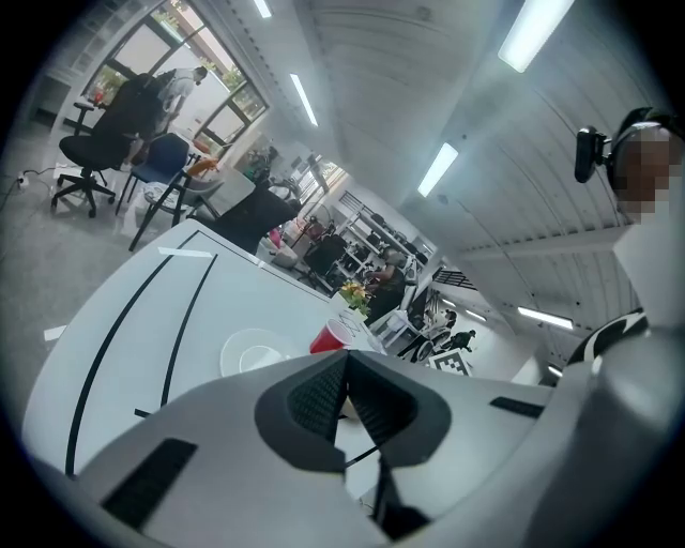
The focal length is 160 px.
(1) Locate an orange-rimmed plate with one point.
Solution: no orange-rimmed plate in this image
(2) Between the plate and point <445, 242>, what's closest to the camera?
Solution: the plate
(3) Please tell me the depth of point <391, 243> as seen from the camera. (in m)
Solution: 3.43 m
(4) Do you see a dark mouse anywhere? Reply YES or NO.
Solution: NO
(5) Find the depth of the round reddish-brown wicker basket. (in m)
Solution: can't see any round reddish-brown wicker basket
